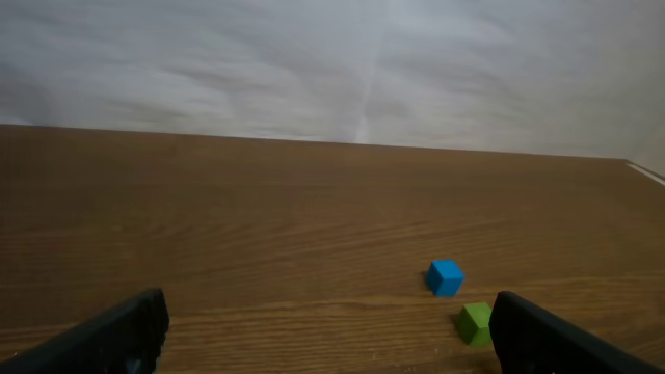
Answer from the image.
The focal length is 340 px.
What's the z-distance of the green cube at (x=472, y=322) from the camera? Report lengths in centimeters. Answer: 31.1 cm
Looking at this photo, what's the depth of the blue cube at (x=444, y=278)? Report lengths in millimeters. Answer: 348 mm
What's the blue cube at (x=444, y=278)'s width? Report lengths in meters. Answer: 0.040 m
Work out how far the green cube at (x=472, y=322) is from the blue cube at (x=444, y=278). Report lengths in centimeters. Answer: 5.0 cm
